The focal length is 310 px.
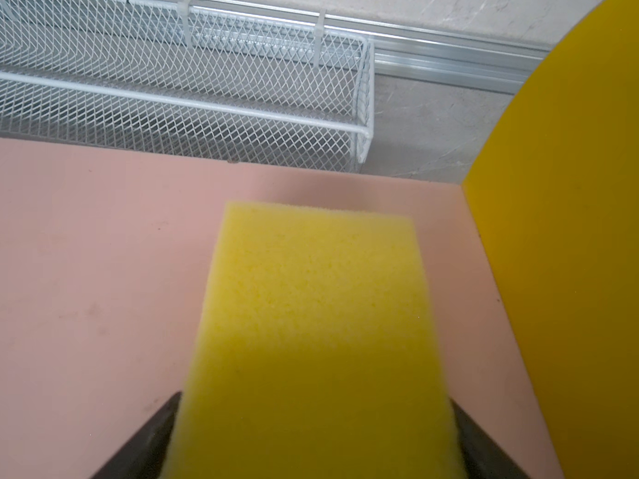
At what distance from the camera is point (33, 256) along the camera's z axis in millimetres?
120

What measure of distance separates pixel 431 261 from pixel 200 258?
0.101 meters

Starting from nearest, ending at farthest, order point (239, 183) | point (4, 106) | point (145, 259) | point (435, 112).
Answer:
point (145, 259)
point (239, 183)
point (4, 106)
point (435, 112)

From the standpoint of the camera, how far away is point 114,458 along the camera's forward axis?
6.8 centimetres

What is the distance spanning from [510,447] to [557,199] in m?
0.079

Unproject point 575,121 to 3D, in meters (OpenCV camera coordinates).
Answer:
(0.086, -0.037, 0.105)

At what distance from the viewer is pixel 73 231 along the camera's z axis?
129mm

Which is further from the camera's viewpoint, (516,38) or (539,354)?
(516,38)

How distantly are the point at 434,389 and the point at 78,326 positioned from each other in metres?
0.118

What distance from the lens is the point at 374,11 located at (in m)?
0.245

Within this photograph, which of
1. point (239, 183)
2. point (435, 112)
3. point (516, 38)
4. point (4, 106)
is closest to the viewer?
point (239, 183)

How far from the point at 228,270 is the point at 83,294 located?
0.065 meters

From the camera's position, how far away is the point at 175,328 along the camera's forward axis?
4.38 inches

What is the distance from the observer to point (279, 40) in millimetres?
247

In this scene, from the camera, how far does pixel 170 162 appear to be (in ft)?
0.518

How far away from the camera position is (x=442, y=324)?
0.409 feet

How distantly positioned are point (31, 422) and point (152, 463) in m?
0.052

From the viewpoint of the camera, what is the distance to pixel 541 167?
118 millimetres

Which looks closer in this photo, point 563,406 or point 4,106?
point 563,406

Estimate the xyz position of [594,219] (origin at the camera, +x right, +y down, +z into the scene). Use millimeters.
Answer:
(84, -6, 96)

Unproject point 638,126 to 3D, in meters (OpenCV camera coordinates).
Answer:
(0.087, -0.029, 0.086)

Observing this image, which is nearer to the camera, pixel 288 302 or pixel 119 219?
pixel 288 302

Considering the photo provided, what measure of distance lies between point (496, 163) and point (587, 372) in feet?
0.280
